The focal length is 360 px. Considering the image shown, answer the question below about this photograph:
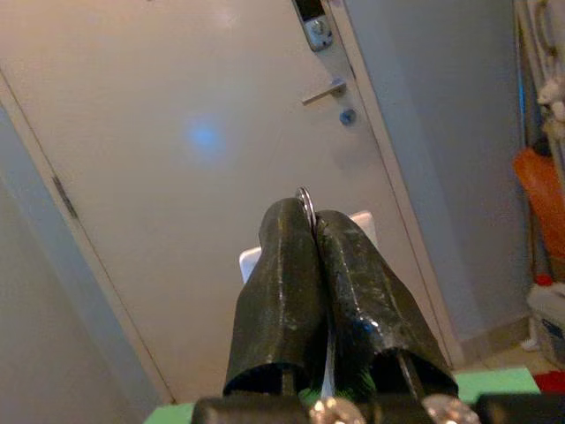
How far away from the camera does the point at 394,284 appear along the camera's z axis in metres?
0.064

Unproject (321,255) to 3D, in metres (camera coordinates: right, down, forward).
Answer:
(0.008, 0.010, 0.075)

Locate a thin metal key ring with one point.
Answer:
[305, 200]

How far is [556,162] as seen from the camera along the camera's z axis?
2.388 feet

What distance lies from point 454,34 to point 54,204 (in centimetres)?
120.2

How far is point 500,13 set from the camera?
2.937ft

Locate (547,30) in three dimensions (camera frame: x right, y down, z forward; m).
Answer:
(0.531, -0.354, 0.715)

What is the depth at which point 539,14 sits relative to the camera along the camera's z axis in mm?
724

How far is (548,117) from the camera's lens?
2.382 ft

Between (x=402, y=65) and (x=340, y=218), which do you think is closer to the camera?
(x=340, y=218)

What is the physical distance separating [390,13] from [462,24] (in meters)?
0.182

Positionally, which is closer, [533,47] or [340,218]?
[340,218]

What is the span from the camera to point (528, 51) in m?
0.762

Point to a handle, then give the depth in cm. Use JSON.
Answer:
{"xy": [322, 91], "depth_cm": 95.3}

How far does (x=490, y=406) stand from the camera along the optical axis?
55 mm

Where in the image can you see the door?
[176,132]

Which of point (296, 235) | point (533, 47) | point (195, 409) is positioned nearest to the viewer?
point (195, 409)

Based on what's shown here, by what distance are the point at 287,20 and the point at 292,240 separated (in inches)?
39.10

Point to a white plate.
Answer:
(362, 224)

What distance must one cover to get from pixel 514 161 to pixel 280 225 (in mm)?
1092

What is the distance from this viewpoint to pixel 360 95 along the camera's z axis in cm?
95.4
